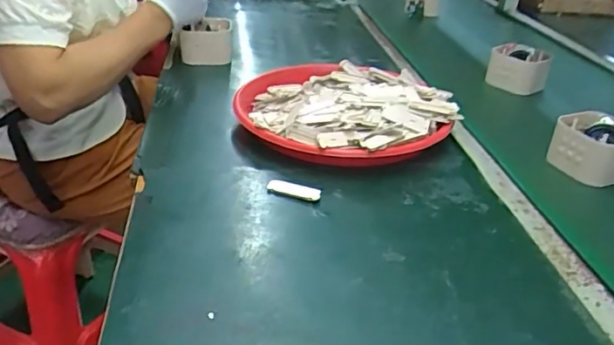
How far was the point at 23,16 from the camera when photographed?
27.40 inches

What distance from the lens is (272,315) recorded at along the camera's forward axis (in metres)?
0.433

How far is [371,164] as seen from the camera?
0.624m

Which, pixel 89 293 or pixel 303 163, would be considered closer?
pixel 303 163

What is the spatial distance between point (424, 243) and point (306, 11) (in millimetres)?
913

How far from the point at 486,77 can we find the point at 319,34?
0.383 m

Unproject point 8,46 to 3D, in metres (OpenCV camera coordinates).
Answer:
(-0.388, -0.164, 0.698)

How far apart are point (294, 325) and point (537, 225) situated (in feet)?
0.977

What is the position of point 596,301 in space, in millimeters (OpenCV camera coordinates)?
(255, 114, 472)

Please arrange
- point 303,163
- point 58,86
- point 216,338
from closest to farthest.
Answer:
1. point 216,338
2. point 303,163
3. point 58,86

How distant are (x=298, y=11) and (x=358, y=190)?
0.801m

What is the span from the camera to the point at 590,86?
989 mm

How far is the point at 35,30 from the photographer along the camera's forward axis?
2.296ft

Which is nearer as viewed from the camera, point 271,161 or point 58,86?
point 271,161

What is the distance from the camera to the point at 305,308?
443 millimetres

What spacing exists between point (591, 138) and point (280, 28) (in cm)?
74.7

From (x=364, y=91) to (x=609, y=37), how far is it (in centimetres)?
117.4

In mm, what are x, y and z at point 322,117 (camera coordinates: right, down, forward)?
(19, -68, 663)

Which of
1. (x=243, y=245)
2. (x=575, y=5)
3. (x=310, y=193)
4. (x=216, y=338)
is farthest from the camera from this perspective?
(x=575, y=5)

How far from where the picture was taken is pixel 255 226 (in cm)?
53.5

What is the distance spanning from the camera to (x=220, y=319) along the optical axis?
0.427 meters

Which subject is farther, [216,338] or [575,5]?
[575,5]

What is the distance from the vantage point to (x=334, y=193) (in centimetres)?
59.5
